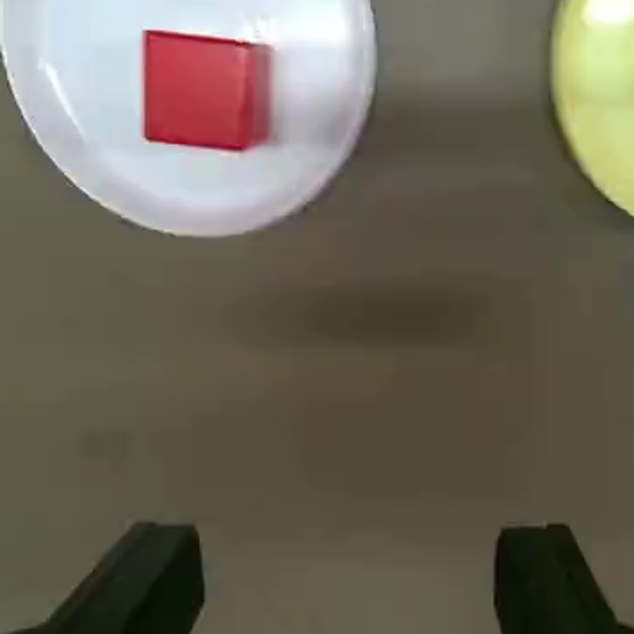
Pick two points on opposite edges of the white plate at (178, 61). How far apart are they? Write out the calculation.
True span ≈ 18.7 cm
Edges: (4, 61), (374, 61)
Apparent span = 374 - 4 = 370 px
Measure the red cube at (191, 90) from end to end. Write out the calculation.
True span ≈ 5.7 cm
Edges: (145, 86), (269, 98)
Apparent span = √((269 - 145)² + (98 - 86)²) = 125 px
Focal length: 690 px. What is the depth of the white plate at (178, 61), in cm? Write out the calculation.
Distance = focal length × true span / apparent span = 690 × 18.7 / 370 = 34.9 cm
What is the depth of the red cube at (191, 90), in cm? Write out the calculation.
Distance = focal length × true span / apparent span = 690 × 5.7 / 125 = 31.5 cm
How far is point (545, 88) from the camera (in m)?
0.354
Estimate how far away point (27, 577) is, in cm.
47.5
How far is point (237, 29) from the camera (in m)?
0.344
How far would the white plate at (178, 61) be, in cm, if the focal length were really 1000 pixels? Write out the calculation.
Distance = focal length × true span / apparent span = 1000 × 18.7 / 370 = 50.5 cm
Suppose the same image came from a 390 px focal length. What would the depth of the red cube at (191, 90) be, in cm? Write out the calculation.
Distance = focal length × true span / apparent span = 390 × 5.7 / 125 = 17.8 cm
